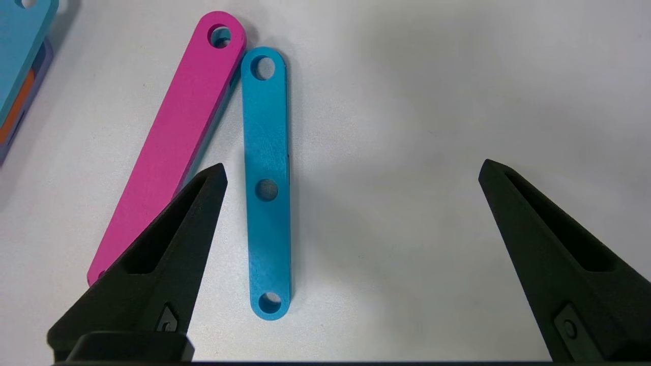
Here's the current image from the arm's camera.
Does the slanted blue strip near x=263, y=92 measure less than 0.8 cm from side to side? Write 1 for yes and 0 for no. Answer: 0
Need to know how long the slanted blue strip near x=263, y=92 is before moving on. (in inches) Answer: Roughly 4.6 in.
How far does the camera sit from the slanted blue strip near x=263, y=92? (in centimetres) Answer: Roughly 13.7 cm.
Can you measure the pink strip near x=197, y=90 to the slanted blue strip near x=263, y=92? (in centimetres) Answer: Estimated: 2.6 cm.
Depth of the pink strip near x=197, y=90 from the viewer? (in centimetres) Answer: It's 13.3 cm away.
